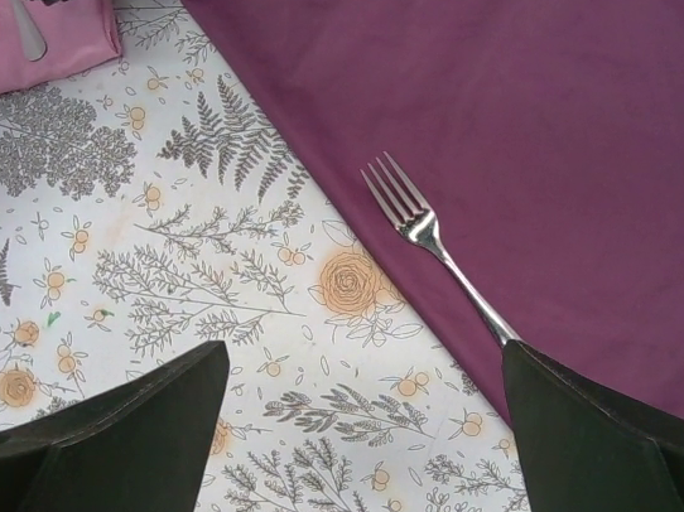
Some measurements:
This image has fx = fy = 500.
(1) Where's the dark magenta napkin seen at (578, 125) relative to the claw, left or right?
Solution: right
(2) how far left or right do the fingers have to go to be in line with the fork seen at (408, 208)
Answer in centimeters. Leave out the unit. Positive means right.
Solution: 2.7
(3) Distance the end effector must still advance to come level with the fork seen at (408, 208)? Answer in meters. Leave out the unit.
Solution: 0.165
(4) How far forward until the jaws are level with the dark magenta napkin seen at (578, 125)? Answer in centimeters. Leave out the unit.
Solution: 20.0
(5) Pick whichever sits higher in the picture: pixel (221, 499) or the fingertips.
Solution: the fingertips
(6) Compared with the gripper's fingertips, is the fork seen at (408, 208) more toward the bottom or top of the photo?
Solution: top
